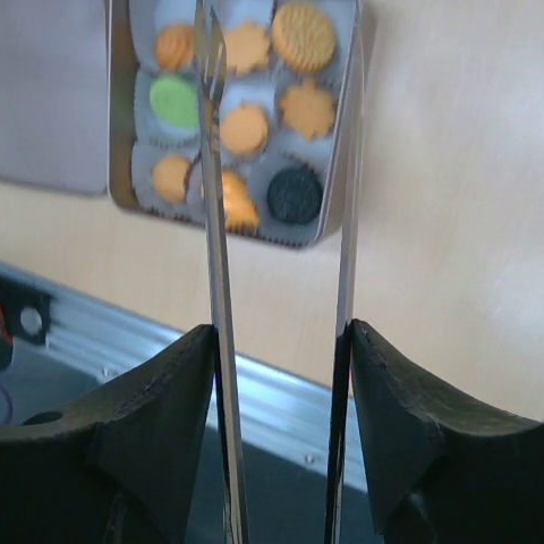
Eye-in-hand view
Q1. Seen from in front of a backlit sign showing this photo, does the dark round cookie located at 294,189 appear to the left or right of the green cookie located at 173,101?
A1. Right.

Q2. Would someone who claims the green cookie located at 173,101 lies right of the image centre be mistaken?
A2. Yes.

